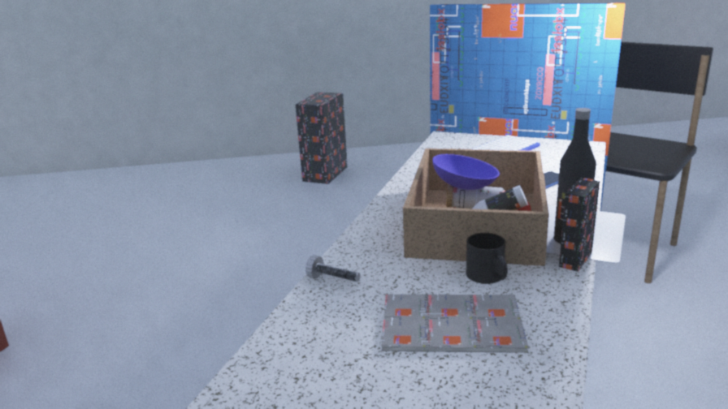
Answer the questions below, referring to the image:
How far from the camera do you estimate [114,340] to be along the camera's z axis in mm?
2277

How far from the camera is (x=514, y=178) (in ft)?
5.454

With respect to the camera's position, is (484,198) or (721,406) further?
(721,406)

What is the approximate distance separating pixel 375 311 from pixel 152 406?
1097 mm

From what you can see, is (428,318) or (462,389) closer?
(462,389)

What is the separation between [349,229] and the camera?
1.528 m

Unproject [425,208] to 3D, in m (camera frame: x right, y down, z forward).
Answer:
(0.129, 0.009, 1.326)

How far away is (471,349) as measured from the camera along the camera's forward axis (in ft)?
3.495

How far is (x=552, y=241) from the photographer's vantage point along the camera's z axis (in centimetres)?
141.9

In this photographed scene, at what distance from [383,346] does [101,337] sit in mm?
1595

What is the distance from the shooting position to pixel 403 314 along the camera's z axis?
116.2cm

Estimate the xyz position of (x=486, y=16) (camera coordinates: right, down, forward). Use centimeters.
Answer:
(39.2, -60.2, 201.1)

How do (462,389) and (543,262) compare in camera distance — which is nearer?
(462,389)

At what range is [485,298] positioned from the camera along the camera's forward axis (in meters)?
1.200

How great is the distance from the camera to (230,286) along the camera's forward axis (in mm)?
2594

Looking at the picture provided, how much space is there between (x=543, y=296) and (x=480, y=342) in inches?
8.29

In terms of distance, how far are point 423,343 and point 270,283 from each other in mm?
1598
